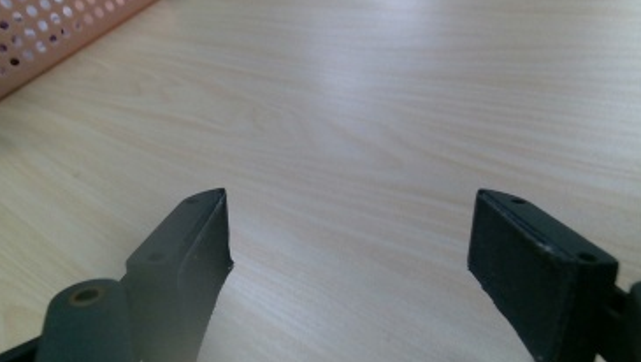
Q: Distance from camera: which is greater, pixel x=313, y=109 or pixel x=429, y=303?
A: Pixel x=313, y=109
Q: Check if pixel x=504, y=74 is closer to camera than pixel x=34, y=150. (Y/N)
A: Y
Q: Which one's nearer, pixel x=7, y=4 or pixel x=106, y=18?
A: Pixel x=7, y=4
Q: Distance of pixel x=396, y=340 from camera < 210 mm? (Y/N)
A: Y
Q: How far from pixel x=396, y=340 is pixel x=504, y=74? Measure in mm.
A: ~180 mm
Q: Q: distance between pixel x=34, y=150 and pixel x=7, y=4? Measure in mm.
A: ~190 mm
